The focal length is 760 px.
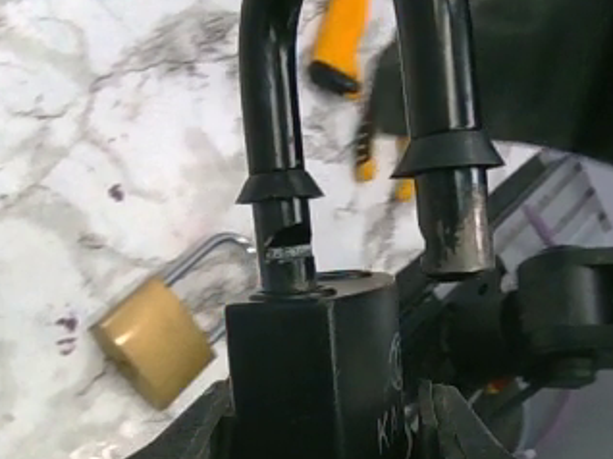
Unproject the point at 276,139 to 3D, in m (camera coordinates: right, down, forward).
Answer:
(-0.004, -0.012, 0.110)

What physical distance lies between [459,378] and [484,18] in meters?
0.42

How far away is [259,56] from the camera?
0.11m

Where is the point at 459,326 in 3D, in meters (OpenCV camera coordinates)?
(0.112, 0.071, 0.540)

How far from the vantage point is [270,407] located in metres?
0.10

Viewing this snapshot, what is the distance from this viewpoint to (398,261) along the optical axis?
0.56m

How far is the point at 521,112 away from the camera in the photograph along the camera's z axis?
18.4cm

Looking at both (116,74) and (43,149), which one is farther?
(116,74)

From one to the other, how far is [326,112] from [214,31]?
0.10 meters

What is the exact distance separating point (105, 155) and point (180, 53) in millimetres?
93

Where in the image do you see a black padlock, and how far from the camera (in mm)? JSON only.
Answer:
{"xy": [322, 392], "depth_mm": 102}

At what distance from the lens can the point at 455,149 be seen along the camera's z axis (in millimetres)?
102

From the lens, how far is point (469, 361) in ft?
1.75

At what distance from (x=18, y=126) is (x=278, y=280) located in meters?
0.33

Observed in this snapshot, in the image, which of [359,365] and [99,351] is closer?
[359,365]

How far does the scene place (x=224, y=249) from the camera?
0.46 metres

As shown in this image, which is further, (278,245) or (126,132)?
(126,132)

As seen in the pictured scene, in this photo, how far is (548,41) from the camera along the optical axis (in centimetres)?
18.1
